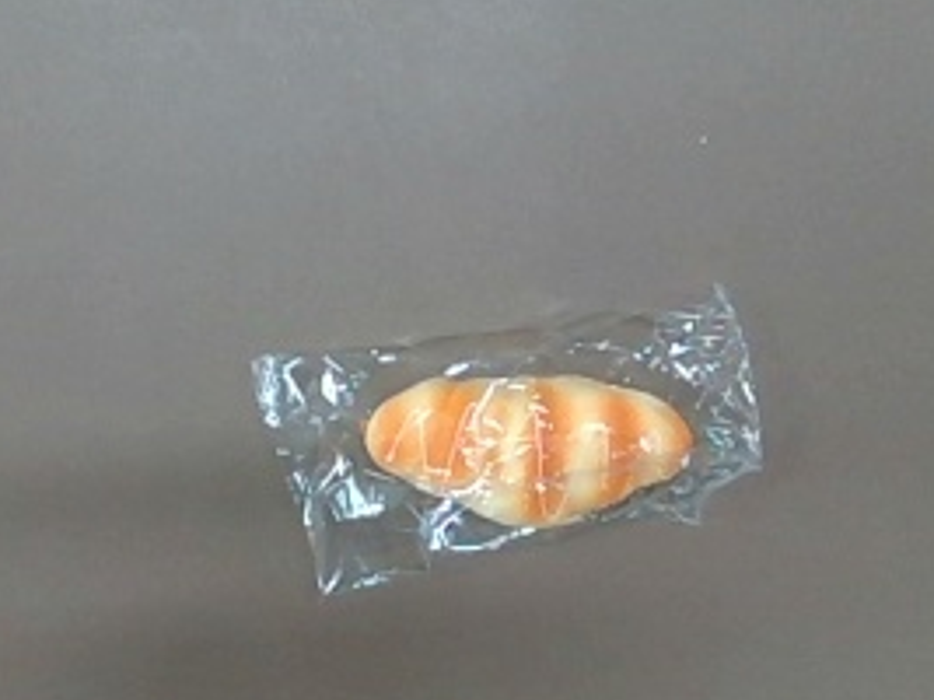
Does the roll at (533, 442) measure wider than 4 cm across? Yep
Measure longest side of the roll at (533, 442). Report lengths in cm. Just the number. 13.1
